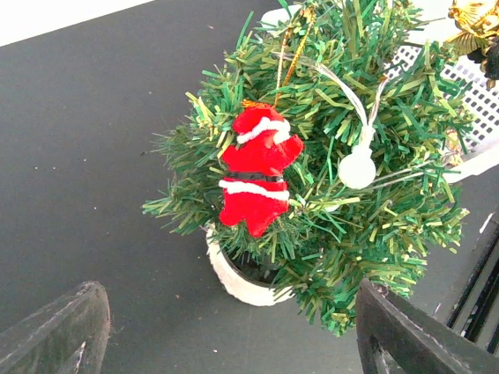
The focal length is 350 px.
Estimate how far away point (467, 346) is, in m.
0.059
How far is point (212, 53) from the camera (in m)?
0.607
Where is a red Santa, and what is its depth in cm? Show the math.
Location: (255, 188)
Edge pixels: (245, 221), (274, 108)
Span in pixels = sqrt((274 - 245)**2 + (221 - 108)**2) = 117 px
True span ~ 5.1 cm
Depth = focal length * true span / span in pixels = 350 * 5.1 / 117 = 15.3 cm
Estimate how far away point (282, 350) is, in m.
0.327
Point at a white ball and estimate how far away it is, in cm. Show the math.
Location: (357, 170)
Edge pixels: (357, 145), (357, 188)
Span in pixels = 188 - 145 = 43 px
True span ~ 1.8 cm
Depth = focal length * true span / span in pixels = 350 * 1.8 / 43 = 14.7 cm
